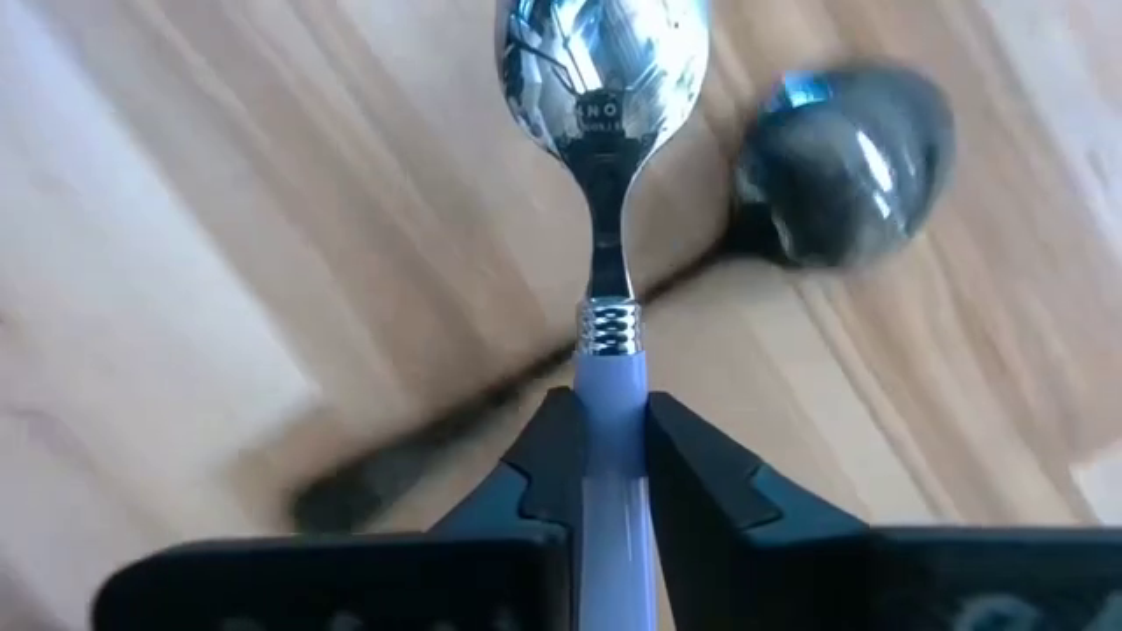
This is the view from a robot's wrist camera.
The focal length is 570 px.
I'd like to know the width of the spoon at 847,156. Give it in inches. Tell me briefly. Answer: 1.9 inches, roughly.
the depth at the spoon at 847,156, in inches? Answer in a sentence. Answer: It's about 4.6 inches away.
